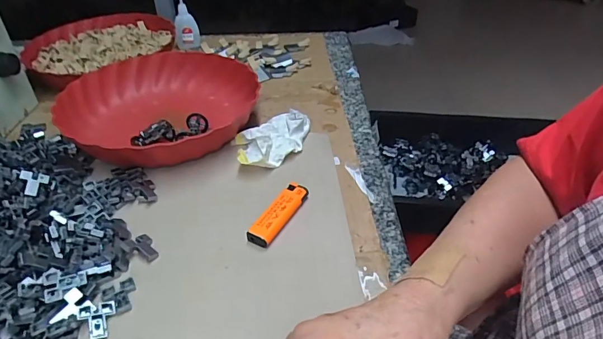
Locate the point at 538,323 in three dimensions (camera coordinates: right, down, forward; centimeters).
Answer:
(12.8, 8.3, 22.7)

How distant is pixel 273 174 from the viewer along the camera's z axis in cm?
46.7

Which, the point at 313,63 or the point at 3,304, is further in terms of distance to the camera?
the point at 313,63

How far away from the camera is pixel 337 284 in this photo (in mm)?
355

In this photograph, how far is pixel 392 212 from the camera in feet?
1.43

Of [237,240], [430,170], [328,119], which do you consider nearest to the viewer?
[237,240]

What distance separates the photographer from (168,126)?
0.51m

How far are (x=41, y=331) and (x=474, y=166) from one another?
73.2 centimetres

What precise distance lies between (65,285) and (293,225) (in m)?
0.20

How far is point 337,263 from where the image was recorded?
374 mm

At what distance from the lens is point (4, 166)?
1.410ft

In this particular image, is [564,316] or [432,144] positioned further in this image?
[432,144]

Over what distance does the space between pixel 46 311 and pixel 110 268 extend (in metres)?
0.06

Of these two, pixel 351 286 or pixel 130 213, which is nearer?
pixel 351 286

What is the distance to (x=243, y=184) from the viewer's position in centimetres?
46.0

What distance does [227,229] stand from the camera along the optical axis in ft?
1.35

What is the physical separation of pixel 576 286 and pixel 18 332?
14.49 inches

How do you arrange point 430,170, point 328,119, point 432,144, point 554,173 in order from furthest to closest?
point 432,144
point 430,170
point 328,119
point 554,173

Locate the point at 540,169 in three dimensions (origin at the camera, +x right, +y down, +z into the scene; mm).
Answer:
(191, 0, 336)

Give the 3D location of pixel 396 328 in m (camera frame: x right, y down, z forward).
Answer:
(0.050, 0.084, 0.220)

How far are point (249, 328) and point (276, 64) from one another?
1.609 feet

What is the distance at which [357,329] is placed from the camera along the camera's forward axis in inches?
8.65

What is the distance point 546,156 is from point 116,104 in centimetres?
51.8
